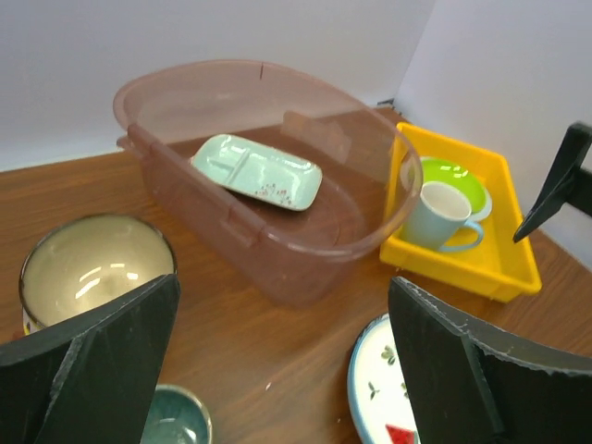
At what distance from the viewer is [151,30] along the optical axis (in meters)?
0.554

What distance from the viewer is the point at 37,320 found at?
0.299 meters

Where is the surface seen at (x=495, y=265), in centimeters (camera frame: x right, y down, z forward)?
(33.9, 7.0, 62.7)

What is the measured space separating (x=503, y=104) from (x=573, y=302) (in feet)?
1.431

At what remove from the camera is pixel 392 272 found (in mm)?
571

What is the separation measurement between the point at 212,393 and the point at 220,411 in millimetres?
21

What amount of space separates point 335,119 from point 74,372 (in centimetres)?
60.6

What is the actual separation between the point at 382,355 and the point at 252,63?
19.64 inches

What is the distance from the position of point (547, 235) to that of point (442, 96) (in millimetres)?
414

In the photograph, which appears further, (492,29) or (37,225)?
(492,29)

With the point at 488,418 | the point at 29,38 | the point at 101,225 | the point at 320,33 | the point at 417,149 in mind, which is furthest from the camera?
the point at 417,149

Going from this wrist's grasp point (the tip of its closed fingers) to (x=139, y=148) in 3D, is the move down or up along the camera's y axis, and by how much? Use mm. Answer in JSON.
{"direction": "up", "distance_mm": 116}

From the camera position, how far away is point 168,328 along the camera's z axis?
13.7 centimetres

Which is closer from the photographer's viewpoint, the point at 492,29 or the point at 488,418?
the point at 488,418

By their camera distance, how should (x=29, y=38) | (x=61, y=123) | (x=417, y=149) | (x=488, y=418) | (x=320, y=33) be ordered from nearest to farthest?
(x=488, y=418) < (x=29, y=38) < (x=61, y=123) < (x=320, y=33) < (x=417, y=149)

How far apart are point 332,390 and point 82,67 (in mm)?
579

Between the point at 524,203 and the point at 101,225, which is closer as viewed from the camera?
the point at 101,225

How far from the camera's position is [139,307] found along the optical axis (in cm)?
11.1

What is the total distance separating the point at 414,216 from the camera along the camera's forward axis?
0.555 m

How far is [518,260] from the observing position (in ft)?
1.922

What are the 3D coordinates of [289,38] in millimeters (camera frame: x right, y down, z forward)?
(-23, -365, 700)

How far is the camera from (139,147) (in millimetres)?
429

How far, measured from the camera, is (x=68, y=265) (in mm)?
346

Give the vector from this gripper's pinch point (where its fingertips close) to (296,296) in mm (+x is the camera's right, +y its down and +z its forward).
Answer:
(1, 70, 329)

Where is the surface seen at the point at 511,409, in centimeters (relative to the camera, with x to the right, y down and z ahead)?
(3.8, 3.3, 6.4)

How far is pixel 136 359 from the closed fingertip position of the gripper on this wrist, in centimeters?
6.0

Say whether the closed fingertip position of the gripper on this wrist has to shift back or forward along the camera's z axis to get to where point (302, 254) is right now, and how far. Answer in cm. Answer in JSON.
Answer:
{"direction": "forward", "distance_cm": 21.2}
